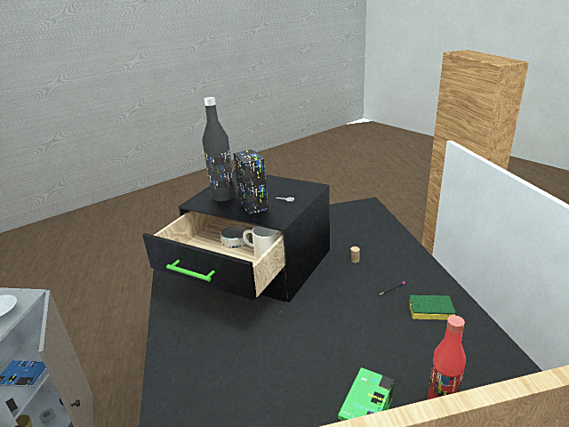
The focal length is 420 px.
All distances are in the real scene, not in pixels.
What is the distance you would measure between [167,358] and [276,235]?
42.1cm

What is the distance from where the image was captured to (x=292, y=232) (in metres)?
1.152

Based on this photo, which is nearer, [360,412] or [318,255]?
[360,412]

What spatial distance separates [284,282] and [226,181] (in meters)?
0.344

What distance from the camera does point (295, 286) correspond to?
4.073 ft

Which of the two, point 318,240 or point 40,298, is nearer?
point 318,240

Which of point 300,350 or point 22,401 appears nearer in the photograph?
point 300,350

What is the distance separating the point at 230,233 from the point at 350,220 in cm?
54.5

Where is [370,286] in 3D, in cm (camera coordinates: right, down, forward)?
(25.7, 22.0, 126.4)

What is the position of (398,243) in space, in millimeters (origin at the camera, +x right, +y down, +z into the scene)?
(395, 103, 1460)

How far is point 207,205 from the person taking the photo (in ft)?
4.151

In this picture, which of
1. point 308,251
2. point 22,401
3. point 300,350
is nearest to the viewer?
point 300,350

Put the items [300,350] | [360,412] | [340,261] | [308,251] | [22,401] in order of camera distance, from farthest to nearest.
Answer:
[22,401] → [340,261] → [308,251] → [300,350] → [360,412]

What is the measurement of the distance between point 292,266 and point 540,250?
2.603ft

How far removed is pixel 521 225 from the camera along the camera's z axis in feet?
4.577

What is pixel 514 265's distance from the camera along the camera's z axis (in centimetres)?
146.0

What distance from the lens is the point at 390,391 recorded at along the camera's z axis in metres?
0.886

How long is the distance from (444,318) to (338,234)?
515 millimetres

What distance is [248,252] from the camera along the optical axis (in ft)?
4.062

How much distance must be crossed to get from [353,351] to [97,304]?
2.118m

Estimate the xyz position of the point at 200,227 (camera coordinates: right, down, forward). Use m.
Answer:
(-0.269, 0.044, 1.353)

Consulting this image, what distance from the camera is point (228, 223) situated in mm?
1395

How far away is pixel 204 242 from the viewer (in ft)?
4.268
